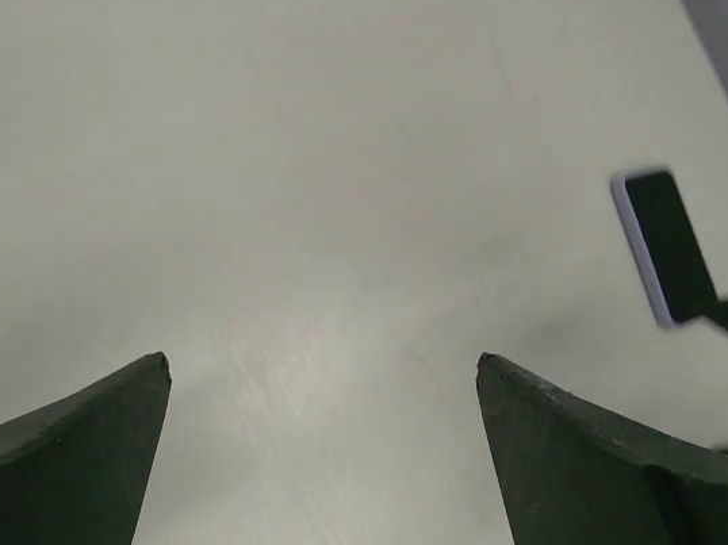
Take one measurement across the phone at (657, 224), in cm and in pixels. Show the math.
Real span ~ 14.6 cm
Edges: (639, 171), (690, 319)
Span in pixels = sqrt((690 - 639)**2 + (319 - 171)**2) = 157 px
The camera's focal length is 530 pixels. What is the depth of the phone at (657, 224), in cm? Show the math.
Distance = focal length * real span / span in pixels = 530 * 14.6 / 157 = 49.3 cm
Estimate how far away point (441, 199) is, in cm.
42.6
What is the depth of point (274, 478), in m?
0.341
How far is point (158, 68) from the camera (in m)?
0.365
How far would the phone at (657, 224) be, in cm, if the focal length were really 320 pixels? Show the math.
Distance = focal length * real span / span in pixels = 320 * 14.6 / 157 = 29.8 cm
